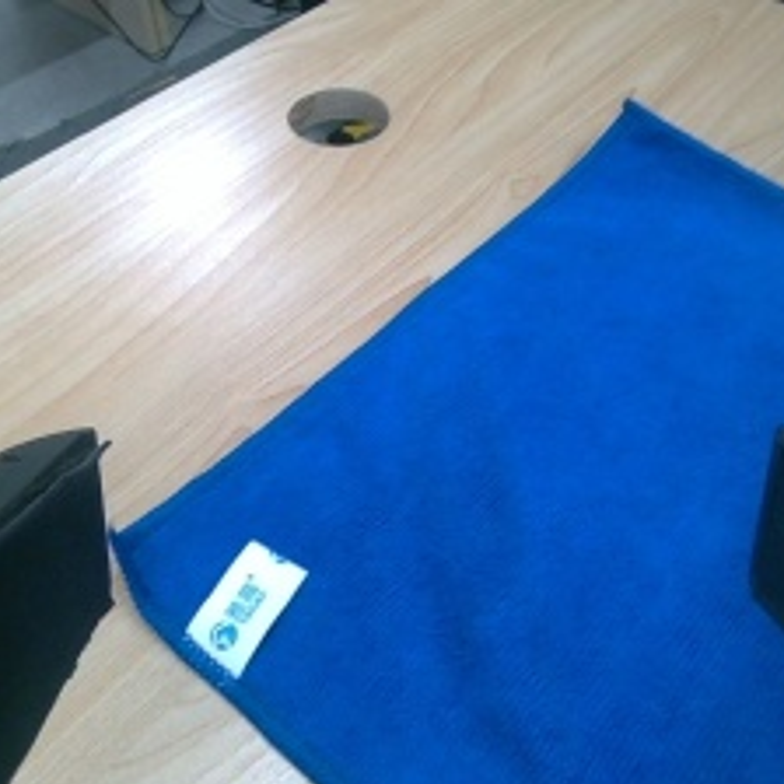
Judging by eye, the blue microfibre cloth seen at 523,677 is 8 inches from the camera.
The distance from the camera to the white label seen at 250,596 is 9 inches.
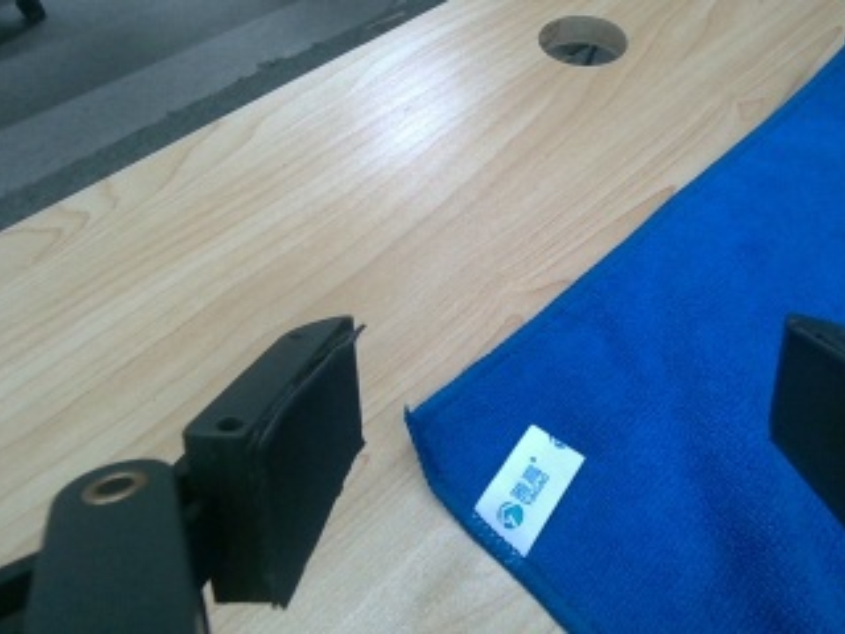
Judging by eye, the small white label seen at 521,495 is 7 inches from the camera.
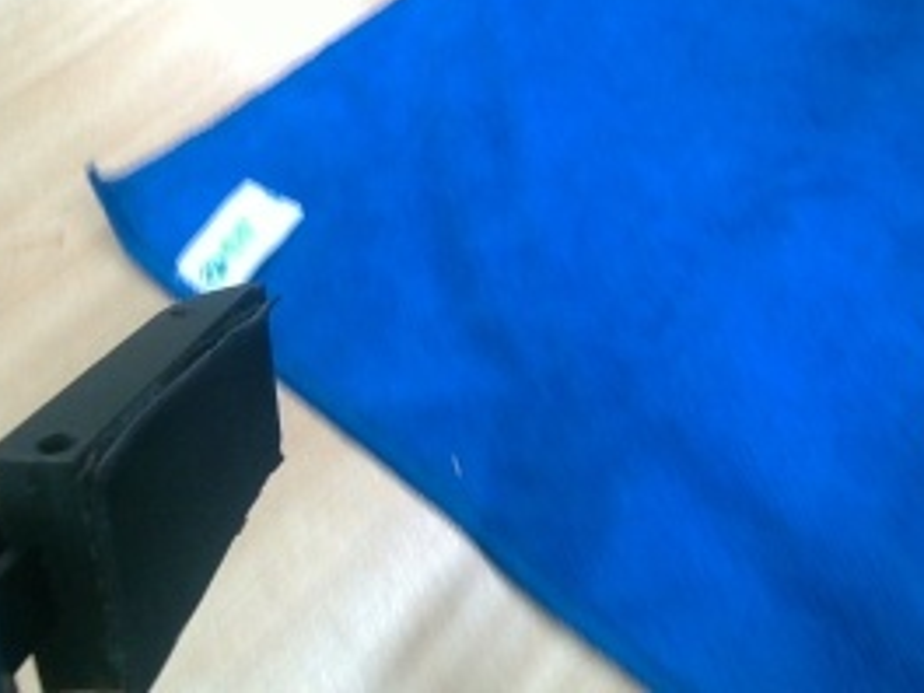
Judging by eye, the small white label seen at 257,218 is 9 inches from the camera.
